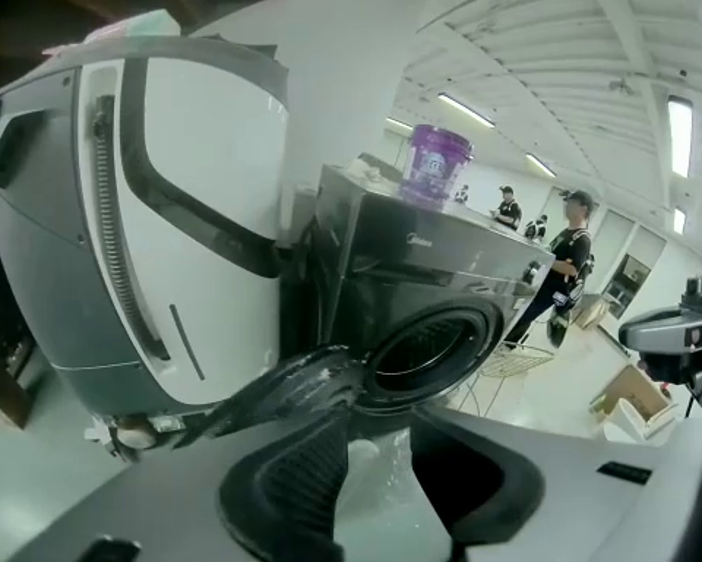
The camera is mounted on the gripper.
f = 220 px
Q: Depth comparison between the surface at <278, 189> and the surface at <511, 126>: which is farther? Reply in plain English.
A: Probably the surface at <511, 126>.
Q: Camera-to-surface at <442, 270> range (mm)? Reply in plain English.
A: The camera is 372 mm from the surface at <442, 270>.
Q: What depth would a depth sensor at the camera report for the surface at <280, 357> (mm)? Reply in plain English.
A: It's about 731 mm away.
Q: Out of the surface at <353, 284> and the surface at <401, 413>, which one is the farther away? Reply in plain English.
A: It's the surface at <401, 413>.
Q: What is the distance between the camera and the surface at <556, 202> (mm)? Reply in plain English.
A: It's 3899 mm away.
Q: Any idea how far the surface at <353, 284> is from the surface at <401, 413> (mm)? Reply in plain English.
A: My estimate is 574 mm.
